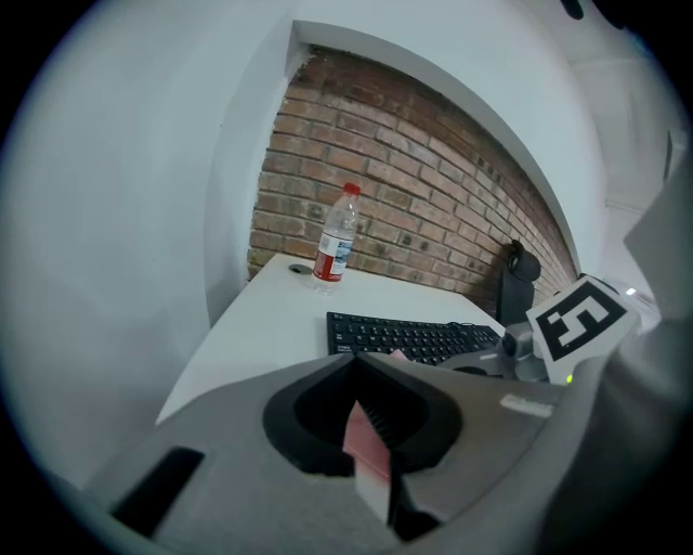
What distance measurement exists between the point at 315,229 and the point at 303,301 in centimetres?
26.9

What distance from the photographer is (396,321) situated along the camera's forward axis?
0.272 m

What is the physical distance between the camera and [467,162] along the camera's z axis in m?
0.468

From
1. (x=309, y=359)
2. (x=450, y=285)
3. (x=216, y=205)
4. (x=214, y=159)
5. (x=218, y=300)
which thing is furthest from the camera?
(x=450, y=285)

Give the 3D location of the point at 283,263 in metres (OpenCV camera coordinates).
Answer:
(-0.186, -0.030, 0.429)

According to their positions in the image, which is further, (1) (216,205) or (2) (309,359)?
(1) (216,205)

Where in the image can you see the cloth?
[366,446]

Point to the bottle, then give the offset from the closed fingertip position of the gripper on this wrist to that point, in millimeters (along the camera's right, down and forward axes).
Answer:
[335,247], offset (-37, -104, 190)

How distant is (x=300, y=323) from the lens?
0.241m

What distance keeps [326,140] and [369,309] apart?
479mm

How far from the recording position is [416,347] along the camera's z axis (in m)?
0.220

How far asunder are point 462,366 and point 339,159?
0.534m

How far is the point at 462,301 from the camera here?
59.0 cm

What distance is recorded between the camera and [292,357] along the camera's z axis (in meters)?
0.182

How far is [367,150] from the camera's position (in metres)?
0.419

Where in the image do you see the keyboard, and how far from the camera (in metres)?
(412, 335), 0.241 metres

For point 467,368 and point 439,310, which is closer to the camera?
point 467,368

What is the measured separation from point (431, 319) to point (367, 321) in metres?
0.225

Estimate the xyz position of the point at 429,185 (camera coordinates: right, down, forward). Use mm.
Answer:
(269, -305, 488)

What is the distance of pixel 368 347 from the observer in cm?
19.7
